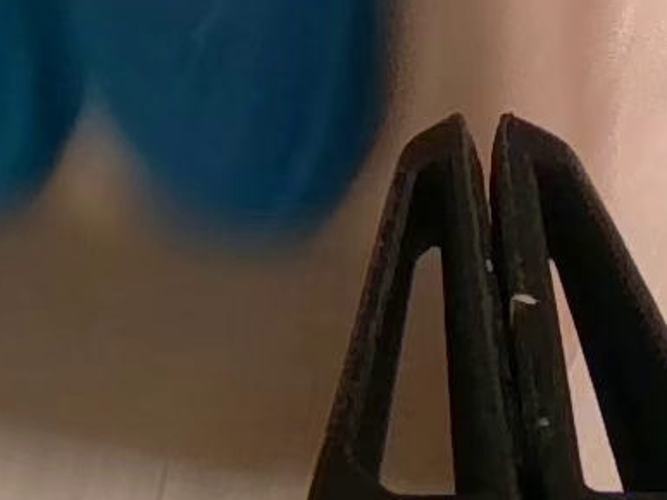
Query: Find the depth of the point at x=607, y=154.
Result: 276 millimetres
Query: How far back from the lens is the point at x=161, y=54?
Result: 287 millimetres
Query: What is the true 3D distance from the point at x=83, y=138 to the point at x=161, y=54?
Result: 38 millimetres
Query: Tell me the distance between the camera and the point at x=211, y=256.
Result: 317 millimetres
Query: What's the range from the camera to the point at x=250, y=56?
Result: 280 millimetres
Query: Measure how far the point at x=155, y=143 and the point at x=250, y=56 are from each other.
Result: 40 millimetres
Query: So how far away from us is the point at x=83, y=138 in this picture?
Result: 309 millimetres
